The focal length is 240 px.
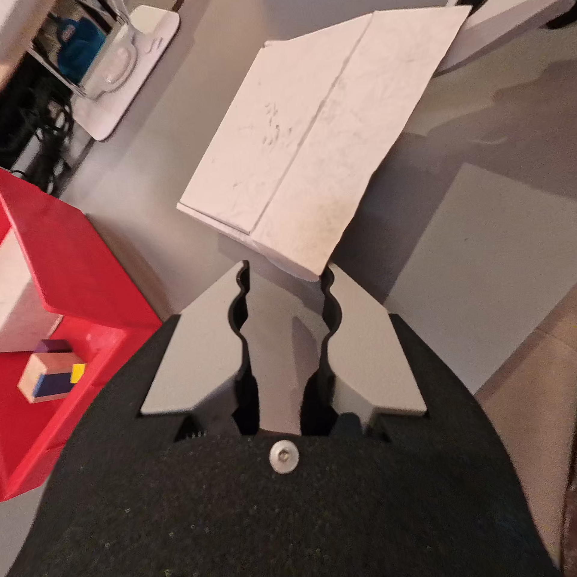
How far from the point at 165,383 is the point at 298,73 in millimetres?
199

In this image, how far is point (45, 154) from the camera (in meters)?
0.40

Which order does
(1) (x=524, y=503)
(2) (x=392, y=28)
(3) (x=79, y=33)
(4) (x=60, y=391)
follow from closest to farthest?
(1) (x=524, y=503)
(2) (x=392, y=28)
(4) (x=60, y=391)
(3) (x=79, y=33)

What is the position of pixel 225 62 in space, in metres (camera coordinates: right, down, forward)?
(-0.078, -0.282, 0.301)

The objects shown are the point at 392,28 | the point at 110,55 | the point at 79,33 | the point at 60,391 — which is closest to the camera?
the point at 392,28

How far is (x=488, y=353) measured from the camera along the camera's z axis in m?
0.15

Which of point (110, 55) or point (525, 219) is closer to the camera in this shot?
point (525, 219)

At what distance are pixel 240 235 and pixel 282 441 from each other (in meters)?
0.13

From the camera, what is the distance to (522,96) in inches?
6.53

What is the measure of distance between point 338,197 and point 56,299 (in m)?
0.20

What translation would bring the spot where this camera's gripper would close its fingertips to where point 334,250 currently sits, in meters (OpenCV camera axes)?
(0.038, -0.017, 0.044)

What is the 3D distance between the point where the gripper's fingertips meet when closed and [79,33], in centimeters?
247.8

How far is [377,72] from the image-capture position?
0.432ft

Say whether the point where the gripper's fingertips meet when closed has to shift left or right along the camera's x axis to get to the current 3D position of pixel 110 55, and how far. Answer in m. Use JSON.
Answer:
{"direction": "left", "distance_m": 0.309}

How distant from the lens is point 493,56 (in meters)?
0.18

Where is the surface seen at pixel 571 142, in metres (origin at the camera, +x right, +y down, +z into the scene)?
(0.175, -0.091, 0.150)

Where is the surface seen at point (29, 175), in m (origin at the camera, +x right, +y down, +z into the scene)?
(-0.456, -0.200, 0.427)

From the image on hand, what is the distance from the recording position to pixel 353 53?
0.461 ft

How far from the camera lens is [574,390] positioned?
16.6 centimetres

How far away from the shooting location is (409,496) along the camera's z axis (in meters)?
0.04

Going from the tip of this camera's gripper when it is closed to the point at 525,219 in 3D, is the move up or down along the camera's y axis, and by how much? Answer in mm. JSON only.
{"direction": "up", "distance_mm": 29}

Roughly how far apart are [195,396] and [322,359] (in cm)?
3.9

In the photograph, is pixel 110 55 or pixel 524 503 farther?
pixel 110 55

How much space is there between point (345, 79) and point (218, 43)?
0.29 metres

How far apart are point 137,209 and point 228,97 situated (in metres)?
0.18

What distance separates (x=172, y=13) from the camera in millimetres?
367

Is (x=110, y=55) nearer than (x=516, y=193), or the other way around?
(x=516, y=193)
